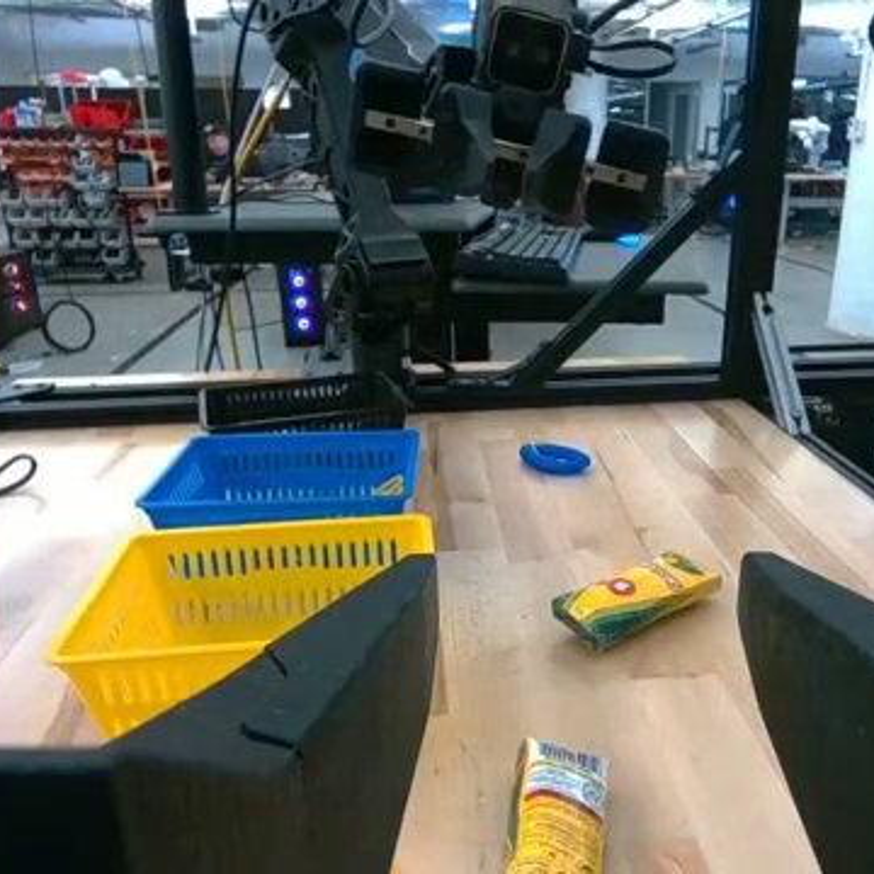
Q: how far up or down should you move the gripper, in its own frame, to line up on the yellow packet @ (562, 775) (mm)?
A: 156 down
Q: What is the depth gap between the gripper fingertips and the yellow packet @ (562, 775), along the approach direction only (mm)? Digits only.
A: 132
